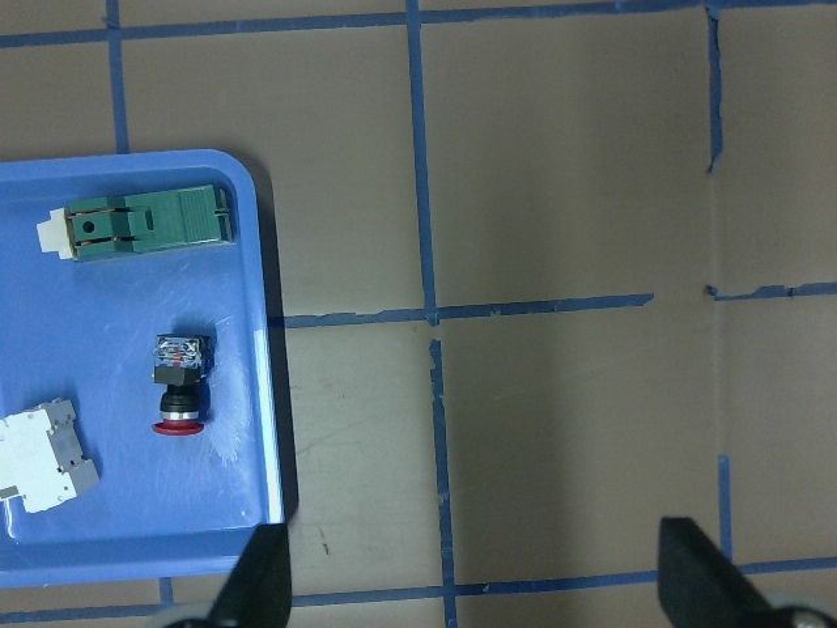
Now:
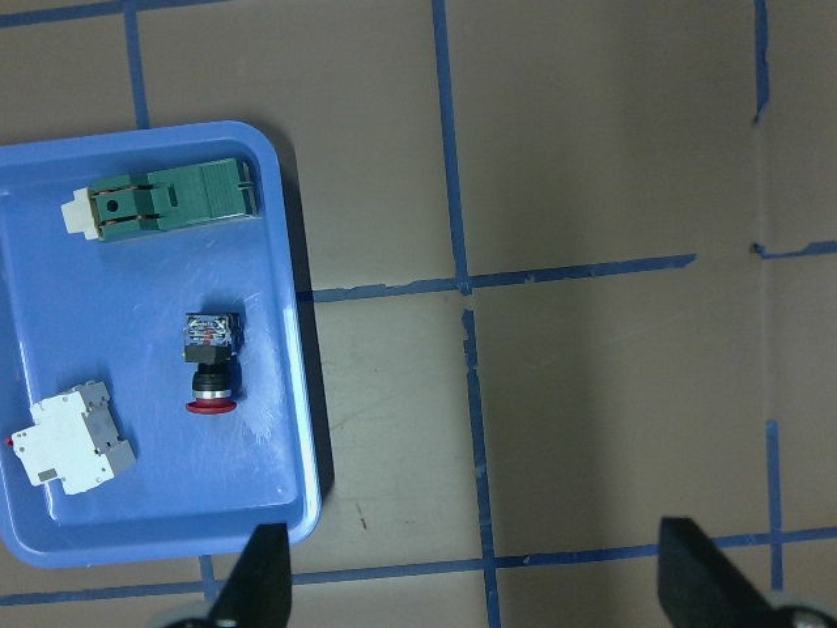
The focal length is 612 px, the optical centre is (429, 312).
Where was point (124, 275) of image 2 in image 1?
[97, 295]
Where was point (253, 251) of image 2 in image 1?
[226, 276]
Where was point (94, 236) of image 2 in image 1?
[69, 255]
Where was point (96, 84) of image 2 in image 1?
[78, 108]
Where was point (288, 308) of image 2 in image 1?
[259, 332]
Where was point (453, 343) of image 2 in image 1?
[419, 372]
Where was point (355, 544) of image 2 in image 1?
[316, 569]
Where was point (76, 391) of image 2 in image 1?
[42, 409]
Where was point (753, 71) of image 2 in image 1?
[709, 123]
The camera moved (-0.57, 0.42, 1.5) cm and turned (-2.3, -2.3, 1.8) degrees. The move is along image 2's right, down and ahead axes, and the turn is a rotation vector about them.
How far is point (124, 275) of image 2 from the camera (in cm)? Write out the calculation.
Match in image 1: (97, 295)
Lens distortion: small
Without the rotation = (97, 295) rotated by (2.3, 2.3, -1.8) degrees = (127, 281)
Shift in y = 281 - 275 = 6 px, too small to triangulate
Depth ≈ 49.8 cm
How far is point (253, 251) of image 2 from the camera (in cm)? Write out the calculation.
Match in image 1: (226, 276)
Lens distortion: small
Without the rotation = (226, 276) rotated by (2.3, 2.3, -1.8) degrees = (251, 258)
Shift in y = 258 - 251 = 7 px, too small to triangulate
Depth ≈ 49.1 cm
